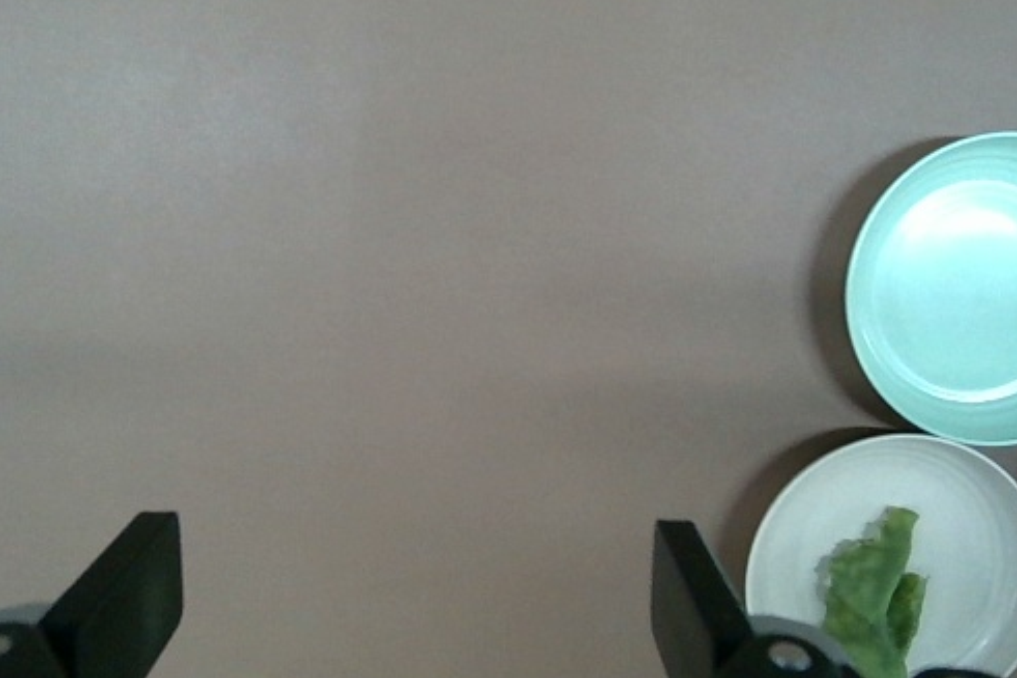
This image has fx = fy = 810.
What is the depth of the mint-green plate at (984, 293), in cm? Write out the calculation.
Real span ≈ 19.4 cm
Opposite edges: (984, 135), (984, 442)
Apparent span = 442 - 135 = 307 px
Depth = focal length · real span / apparent span = 810 · 19.4 / 307 = 51.2 cm
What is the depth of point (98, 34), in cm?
49.7
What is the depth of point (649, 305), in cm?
51.9
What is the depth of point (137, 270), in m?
0.510
